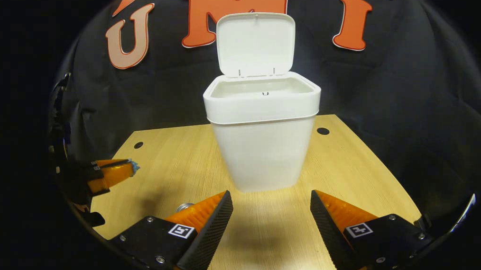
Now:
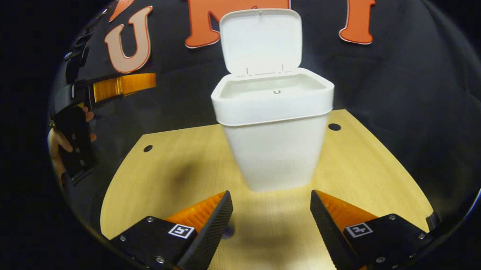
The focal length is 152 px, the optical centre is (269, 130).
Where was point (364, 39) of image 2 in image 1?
[356, 45]
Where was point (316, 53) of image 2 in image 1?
[308, 57]
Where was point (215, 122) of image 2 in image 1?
[206, 121]
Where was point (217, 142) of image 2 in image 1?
[207, 141]
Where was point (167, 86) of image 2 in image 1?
[161, 84]
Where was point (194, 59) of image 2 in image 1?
[189, 59]
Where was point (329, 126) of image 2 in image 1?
[318, 130]
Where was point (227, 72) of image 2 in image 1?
[220, 73]
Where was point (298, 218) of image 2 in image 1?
[283, 218]
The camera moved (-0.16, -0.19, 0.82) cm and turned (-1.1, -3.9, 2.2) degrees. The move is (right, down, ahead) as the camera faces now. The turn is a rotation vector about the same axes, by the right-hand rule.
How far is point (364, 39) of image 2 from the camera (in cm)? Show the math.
Same point in image 1: (356, 45)
Lens distortion: too large to triangulate
Estimated depth ≈ 38.4 cm
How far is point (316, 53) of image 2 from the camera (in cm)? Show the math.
Same point in image 1: (308, 57)
Lens distortion: too large to triangulate
Estimated depth ≈ 44.6 cm
